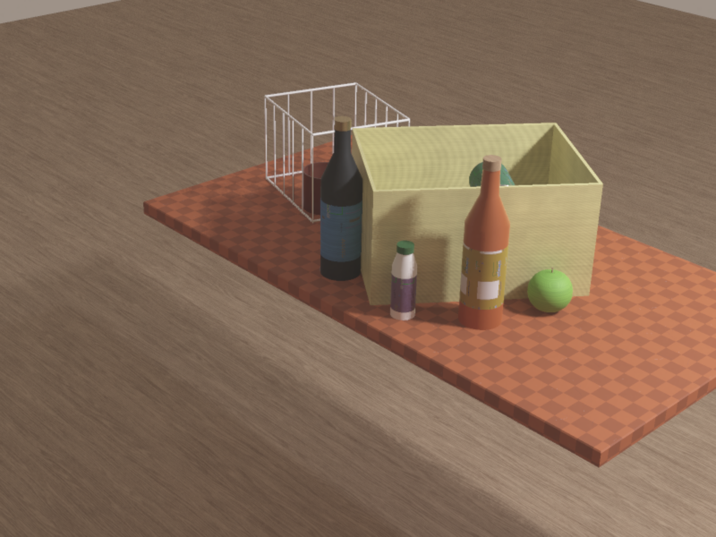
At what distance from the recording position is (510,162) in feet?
7.638

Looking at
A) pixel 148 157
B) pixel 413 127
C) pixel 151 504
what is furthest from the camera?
pixel 148 157

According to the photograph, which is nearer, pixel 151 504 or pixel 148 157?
pixel 151 504

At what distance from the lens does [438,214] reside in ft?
6.664

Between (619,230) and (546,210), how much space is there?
2221 millimetres

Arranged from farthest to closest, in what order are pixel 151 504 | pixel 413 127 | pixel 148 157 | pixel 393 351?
pixel 148 157 > pixel 151 504 > pixel 413 127 > pixel 393 351

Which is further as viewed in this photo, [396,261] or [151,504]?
[151,504]

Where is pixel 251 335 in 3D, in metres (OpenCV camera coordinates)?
(-0.316, 0.197, 3.501)

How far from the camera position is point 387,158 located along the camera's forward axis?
2.292m

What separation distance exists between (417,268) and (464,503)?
95.0 cm

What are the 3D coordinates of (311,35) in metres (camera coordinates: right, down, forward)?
(-0.248, -1.230, 6.246)

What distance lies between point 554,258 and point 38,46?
449.2cm

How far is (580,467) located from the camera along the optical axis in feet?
9.712

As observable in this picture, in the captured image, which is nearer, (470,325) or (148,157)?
(470,325)

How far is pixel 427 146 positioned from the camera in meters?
2.290

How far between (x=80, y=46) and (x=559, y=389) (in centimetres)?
465.1

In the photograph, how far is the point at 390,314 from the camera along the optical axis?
6.780ft

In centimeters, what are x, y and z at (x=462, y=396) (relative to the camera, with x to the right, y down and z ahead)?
(28.5, 35.1, 323.2)

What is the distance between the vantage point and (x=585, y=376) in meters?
1.904

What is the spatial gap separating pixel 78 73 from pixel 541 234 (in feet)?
13.103

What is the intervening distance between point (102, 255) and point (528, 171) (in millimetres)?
1997

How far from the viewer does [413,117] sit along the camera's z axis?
5.169m

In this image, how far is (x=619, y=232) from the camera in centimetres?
417.9
